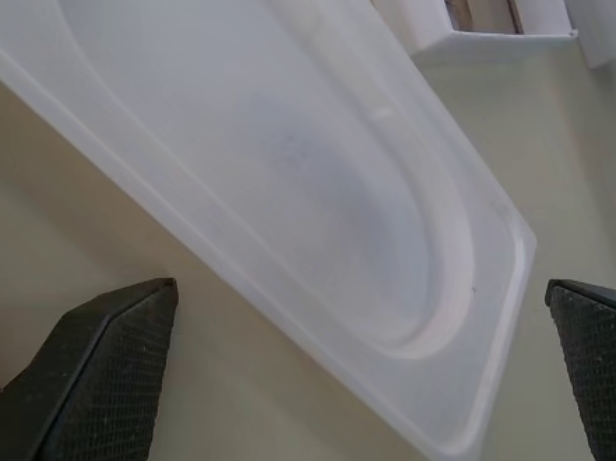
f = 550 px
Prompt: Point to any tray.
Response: (284, 178)

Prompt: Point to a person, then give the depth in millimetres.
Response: not in frame

